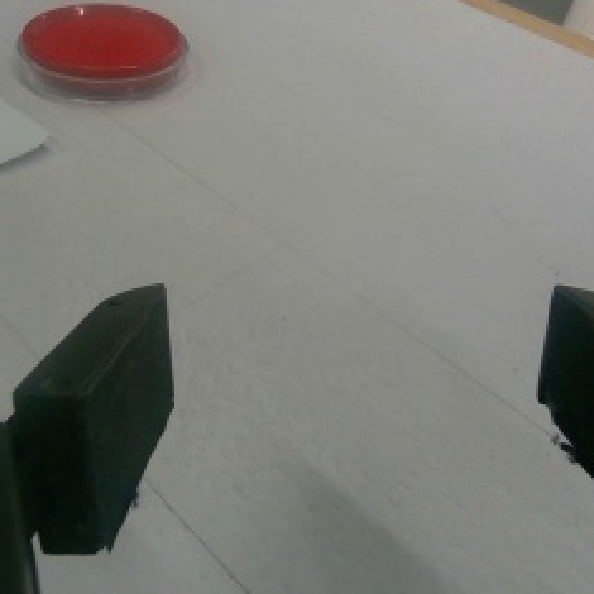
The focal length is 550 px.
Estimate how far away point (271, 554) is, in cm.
13.2
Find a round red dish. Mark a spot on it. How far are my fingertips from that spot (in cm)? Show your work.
Where the fingertips would meet: pixel (351, 322), depth ≈ 11.2 cm
Round red dish: pixel (104, 49), depth ≈ 26.3 cm
Forward = object depth - fingertip depth = 26.3 - 11.2 = 15.1 cm
Right of the fingertips ≈ -10.6 cm
Down from the fingertips ≈ -12.2 cm
Distance = √(forward² + right² + down²) = √(15.1² + (-10.6)² + (-12.2)²) = 22.1 cm
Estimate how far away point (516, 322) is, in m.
0.19
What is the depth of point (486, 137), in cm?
27.9
